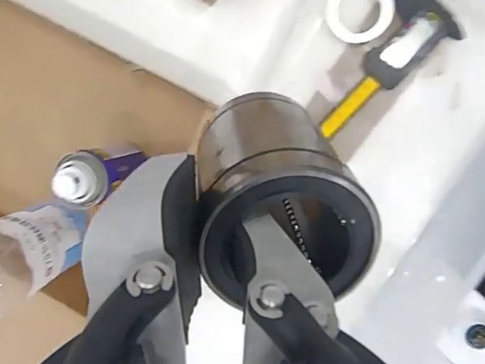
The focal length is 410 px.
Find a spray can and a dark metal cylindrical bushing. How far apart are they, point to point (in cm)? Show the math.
Spray can: at (91, 173), depth ≈ 29.3 cm
Dark metal cylindrical bushing: at (264, 154), depth ≈ 12.3 cm
Difference across the image ≈ 10.9 cm
Depth difference = 29.3 - 12.3 = 17.0 cm
Total distance = sqrt(difference across the image^2 + depth difference^2) = sqrt(10.9^2 + 17.0^2) = 20.2 cm
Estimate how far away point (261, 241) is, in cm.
11.3
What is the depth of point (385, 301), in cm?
37.9
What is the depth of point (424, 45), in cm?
31.4
